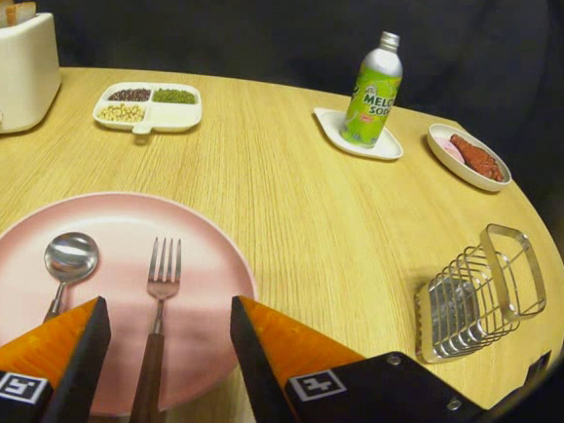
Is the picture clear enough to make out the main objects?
Yes, the main objects are easy to make out, though the image is a little soft.

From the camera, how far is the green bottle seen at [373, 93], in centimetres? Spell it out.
Forty-two centimetres.

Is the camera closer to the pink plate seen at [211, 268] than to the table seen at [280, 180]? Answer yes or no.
Yes.

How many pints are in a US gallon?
Eight pints

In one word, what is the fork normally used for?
Eating

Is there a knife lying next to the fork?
No, the utensil beside the fork is a spoon.

